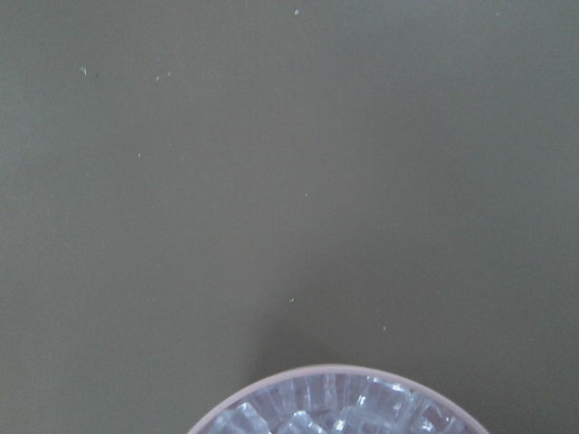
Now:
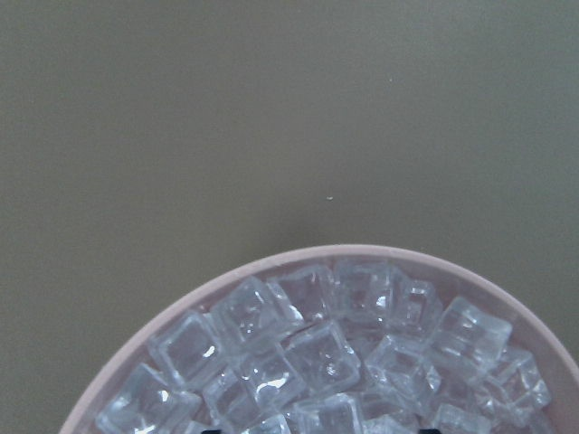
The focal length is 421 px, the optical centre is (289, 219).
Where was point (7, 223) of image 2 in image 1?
[85, 397]
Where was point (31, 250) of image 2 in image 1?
[105, 411]
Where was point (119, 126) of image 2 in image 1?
[131, 305]
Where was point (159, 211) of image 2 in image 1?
[177, 354]
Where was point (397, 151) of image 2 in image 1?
[332, 244]
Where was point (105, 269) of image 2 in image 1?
[155, 407]
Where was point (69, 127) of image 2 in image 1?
[100, 319]
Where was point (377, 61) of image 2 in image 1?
[293, 182]
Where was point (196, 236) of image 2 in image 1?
[208, 363]
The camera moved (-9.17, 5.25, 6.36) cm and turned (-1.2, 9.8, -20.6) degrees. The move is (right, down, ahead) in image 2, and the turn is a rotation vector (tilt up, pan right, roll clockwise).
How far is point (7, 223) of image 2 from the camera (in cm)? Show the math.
Match in image 1: (85, 397)
Lens distortion: small
With the camera's turn undone = (85, 397) rotated by (1.2, -9.8, 20.6) degrees = (-66, 302)
Parallax in y = 302 - 223 = 79 px
Pixels from centre = 302 - 219 = 83 px
Depth = (focal length · move down - pixels from centre · move ahead) / parallax = (421 · 5.25 - 83 · 6.36) / 79 = (2210.25 - 527.88) / 79 = 1682.37 / 79 = 21.3 cm
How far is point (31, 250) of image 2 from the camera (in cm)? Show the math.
Match in image 1: (105, 411)
Lens distortion: small
With the camera's turn undone = (105, 411) rotated by (1.2, -9.8, 20.6) degrees = (-48, 323)
Parallax in x = -48 - 31 = -79 px
Pixels from centre = -48 - 289 = -337 px
Depth = (focal length · move right - pixels from centre · move ahead) / parallax = (421 · (-9.17) - (-337) · 6.36) / (-79) = (-3860.57 - (-2143.32)) / (-79) = -1717.25 / (-79) = 21.7 cm
